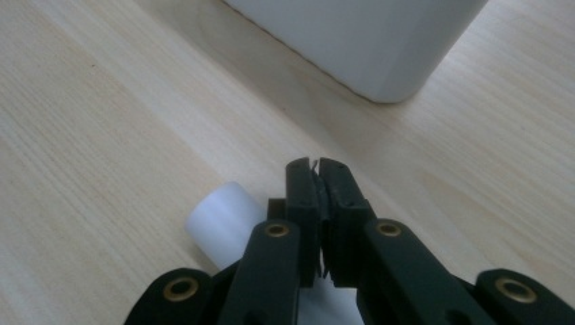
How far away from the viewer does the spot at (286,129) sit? 143 millimeters.
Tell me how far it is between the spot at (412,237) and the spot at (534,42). 207 millimeters.
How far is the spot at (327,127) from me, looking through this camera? 146 millimeters.
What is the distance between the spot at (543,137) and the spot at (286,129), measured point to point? 140 millimeters.
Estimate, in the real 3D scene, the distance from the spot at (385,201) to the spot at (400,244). 72 millimeters.
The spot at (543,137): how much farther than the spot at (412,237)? 92 millimeters.
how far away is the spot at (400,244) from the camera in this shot 64 millimeters.
